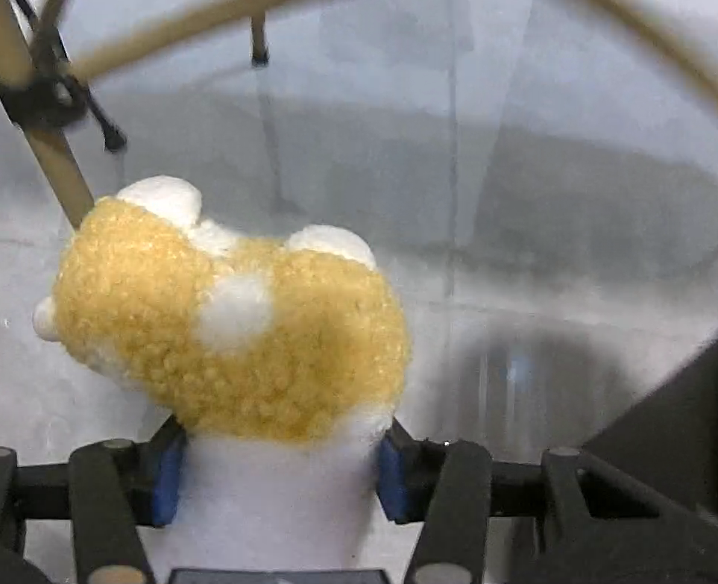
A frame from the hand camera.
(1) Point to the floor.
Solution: column 546, row 172
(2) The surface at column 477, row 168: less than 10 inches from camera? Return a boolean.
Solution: false
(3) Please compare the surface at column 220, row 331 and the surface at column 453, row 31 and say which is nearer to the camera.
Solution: the surface at column 220, row 331
